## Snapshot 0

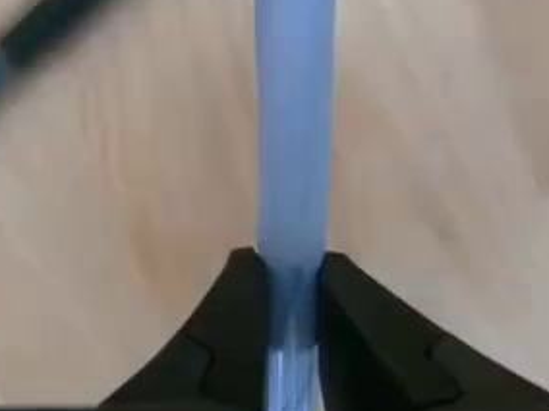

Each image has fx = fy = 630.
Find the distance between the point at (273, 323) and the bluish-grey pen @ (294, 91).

0.036 meters

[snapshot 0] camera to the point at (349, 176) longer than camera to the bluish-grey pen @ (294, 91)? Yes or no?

Yes

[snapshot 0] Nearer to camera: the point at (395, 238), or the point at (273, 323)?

The point at (273, 323)

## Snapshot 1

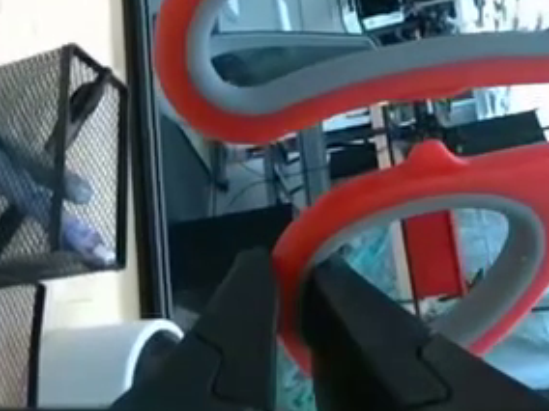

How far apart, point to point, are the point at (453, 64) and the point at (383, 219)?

0.026 meters

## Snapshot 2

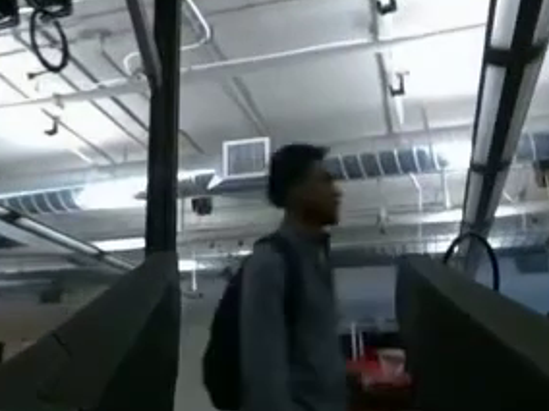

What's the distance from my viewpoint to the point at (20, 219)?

4.954 meters

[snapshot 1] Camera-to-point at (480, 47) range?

0.095 meters

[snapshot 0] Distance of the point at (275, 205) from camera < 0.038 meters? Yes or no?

No

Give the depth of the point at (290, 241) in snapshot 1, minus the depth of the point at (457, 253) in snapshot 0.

-0.049 meters

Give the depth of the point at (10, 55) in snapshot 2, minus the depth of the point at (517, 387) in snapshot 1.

3.352 meters

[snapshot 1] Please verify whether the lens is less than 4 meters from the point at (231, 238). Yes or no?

Yes

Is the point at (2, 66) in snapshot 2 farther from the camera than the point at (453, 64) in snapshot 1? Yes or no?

Yes

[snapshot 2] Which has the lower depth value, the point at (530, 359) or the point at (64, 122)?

The point at (530, 359)

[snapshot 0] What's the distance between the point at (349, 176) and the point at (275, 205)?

0.057 meters

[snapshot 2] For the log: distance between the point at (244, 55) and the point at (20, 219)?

2.397 meters

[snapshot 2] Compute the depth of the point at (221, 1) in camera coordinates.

3.421 meters

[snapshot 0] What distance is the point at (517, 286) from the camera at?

0.153 meters

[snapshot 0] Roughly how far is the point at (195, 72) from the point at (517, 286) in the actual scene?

0.091 meters

